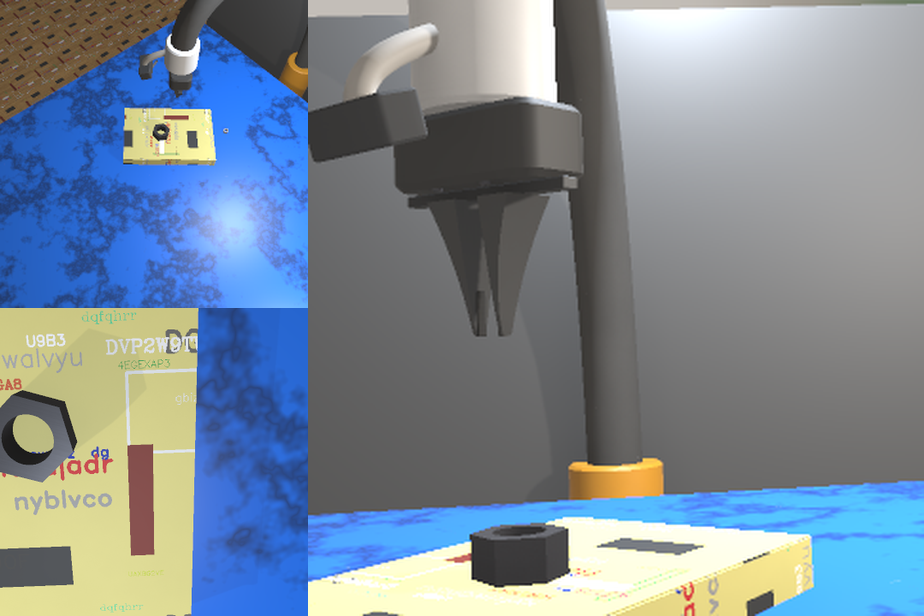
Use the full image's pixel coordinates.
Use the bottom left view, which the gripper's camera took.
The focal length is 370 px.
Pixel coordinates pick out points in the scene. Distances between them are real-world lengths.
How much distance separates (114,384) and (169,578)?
12.0cm

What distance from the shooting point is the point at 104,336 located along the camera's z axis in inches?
7.12

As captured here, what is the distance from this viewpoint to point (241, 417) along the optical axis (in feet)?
0.75

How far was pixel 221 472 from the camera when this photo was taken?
0.24m

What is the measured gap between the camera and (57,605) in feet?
0.73

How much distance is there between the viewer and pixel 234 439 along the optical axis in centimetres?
23.1

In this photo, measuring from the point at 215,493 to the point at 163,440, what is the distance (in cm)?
6.2

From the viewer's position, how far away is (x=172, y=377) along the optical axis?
0.624 ft

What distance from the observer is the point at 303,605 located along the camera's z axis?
273mm

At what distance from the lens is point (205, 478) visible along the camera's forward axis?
0.778ft

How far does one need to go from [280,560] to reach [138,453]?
0.13 metres

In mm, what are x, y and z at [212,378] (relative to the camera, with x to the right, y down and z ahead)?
(34, -48, 219)

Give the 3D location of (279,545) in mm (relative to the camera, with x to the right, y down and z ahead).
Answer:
(83, 56, 257)
